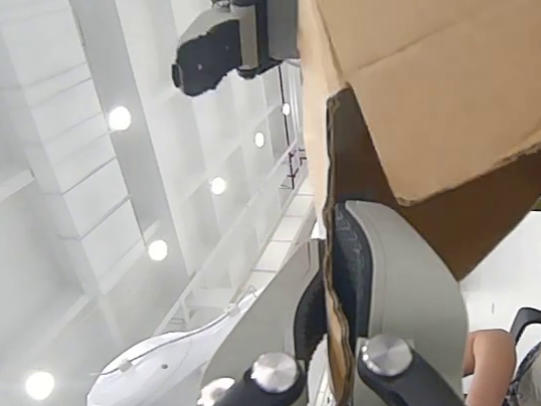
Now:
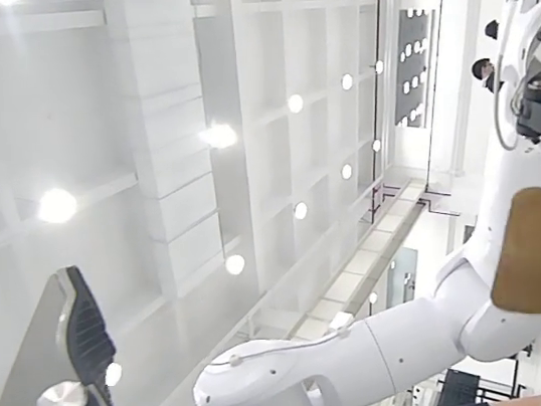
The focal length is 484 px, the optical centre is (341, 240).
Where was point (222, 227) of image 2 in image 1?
[138, 214]
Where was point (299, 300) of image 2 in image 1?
[230, 276]
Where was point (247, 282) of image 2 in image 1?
[174, 266]
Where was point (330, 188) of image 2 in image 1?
[245, 158]
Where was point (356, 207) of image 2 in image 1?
[274, 174]
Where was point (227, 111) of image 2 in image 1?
[122, 90]
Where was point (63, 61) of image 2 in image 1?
out of view
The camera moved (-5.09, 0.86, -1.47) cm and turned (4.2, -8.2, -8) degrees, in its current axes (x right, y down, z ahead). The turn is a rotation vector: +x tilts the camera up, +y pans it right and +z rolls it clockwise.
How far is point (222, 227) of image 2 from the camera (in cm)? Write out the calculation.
In image 1: (138, 214)
Lens distortion: small
With the camera's turn undone = (138, 214) rotated by (-4.2, 8.2, 8) degrees = (218, 228)
Shift in x = 218 - 222 = -4 px, too small to triangulate
Estimated depth: about 559.2 cm
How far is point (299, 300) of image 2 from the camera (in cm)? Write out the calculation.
In image 1: (230, 276)
Lens distortion: small
With the camera's turn undone = (230, 276) rotated by (-4.2, 8.2, 8) degrees = (294, 300)
Shift in x = 294 - 299 = -5 px, too small to triangulate
Estimated depth: about 662.0 cm
